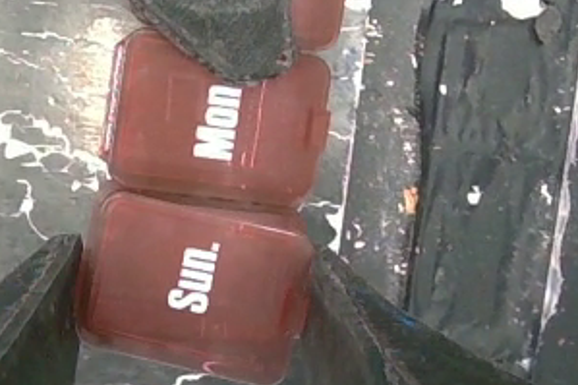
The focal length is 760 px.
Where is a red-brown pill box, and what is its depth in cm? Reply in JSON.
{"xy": [190, 285], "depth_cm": 14.0}
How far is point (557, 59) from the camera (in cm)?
34.6
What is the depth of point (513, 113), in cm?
35.0
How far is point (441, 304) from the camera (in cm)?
35.9
